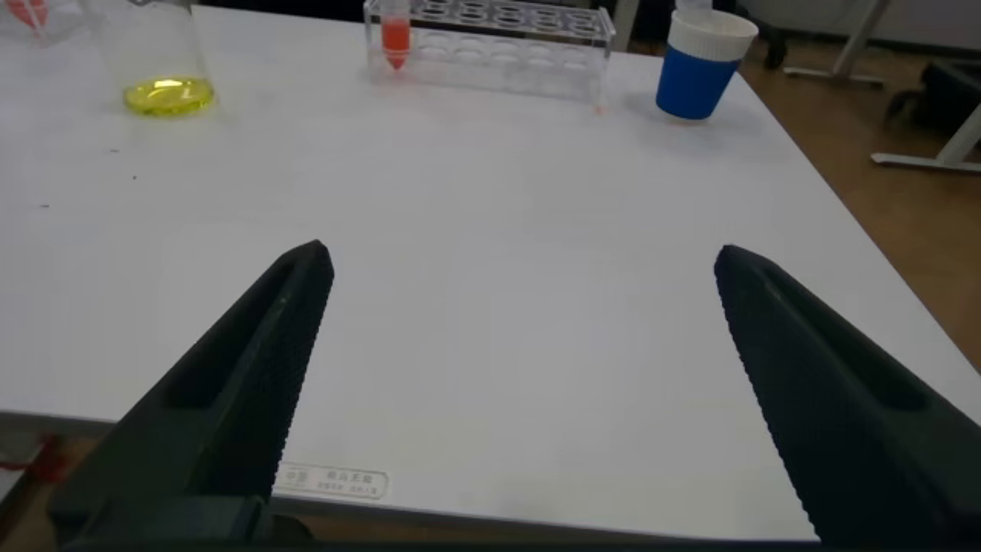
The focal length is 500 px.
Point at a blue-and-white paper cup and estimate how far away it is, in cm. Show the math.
Location: (710, 37)
Edge pixels: (665, 57), (734, 71)
Size in pixels = √((734 - 665)² + (71 - 57)²) = 70 px
Physical size ≈ 6.4 cm
Distance from the camera = focal length · physical size / size in pixels = 500 · 6.4 / 70 = 45.7 cm
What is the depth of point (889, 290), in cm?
34.2
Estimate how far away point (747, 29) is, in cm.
45.8
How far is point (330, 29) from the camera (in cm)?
61.2
